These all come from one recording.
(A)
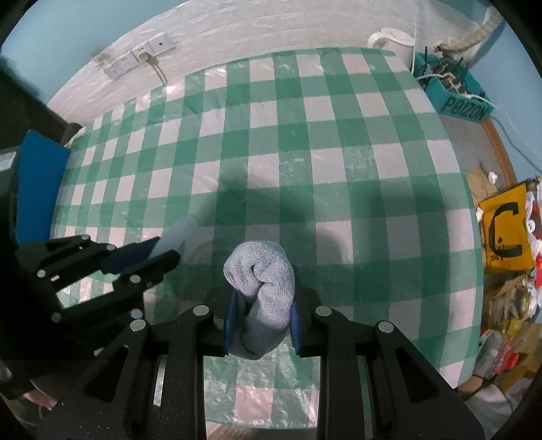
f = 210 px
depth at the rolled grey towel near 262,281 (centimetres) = 9.5
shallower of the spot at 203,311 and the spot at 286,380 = spot at 203,311
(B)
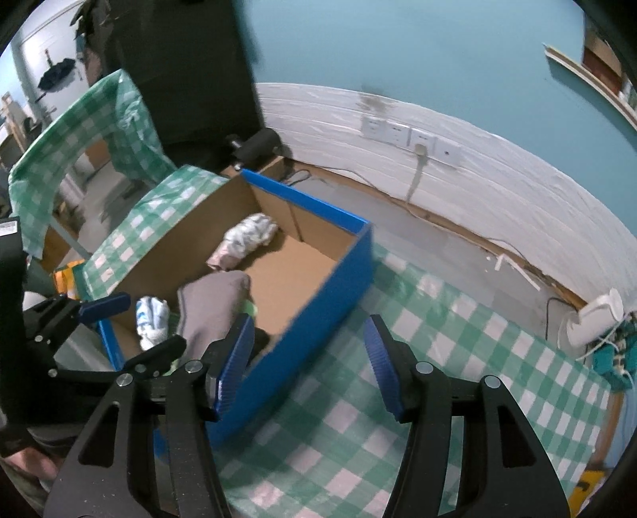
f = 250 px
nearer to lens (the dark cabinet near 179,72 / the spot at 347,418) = spot at 347,418
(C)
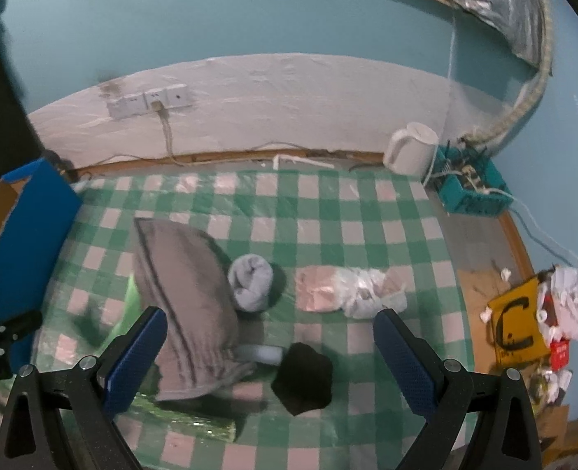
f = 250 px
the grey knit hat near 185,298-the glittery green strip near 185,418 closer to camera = glittery green strip
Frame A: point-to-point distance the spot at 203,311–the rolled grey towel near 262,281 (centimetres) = 3.1
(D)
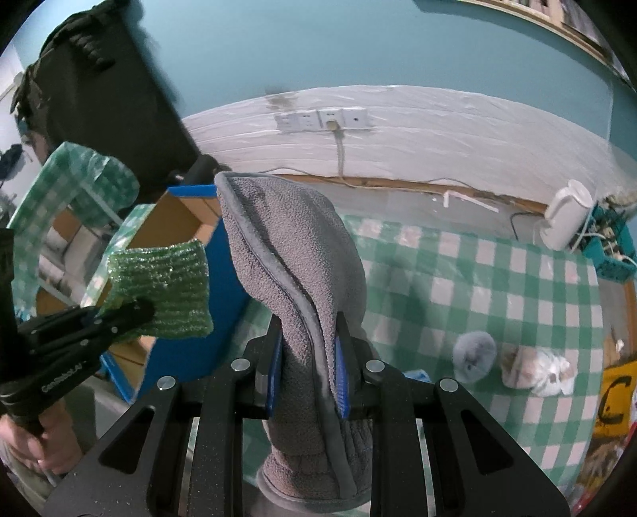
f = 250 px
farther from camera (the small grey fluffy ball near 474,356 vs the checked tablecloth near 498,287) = checked tablecloth
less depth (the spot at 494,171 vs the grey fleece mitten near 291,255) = grey fleece mitten near 291,255
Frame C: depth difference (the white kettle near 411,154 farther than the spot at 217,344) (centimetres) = 54.6
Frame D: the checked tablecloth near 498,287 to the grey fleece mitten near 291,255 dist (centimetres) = 31.2
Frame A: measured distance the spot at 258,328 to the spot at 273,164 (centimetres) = 14.6
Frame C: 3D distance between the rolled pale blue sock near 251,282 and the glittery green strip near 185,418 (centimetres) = 15.1
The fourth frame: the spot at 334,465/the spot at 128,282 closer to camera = spot at 334,465
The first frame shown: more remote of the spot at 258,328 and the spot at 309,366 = spot at 309,366
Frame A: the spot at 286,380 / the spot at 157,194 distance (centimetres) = 22.1
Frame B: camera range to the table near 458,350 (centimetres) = 26.1
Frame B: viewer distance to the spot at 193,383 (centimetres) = 6.7
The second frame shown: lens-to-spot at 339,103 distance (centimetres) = 71.5
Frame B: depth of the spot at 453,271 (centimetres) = 72.5
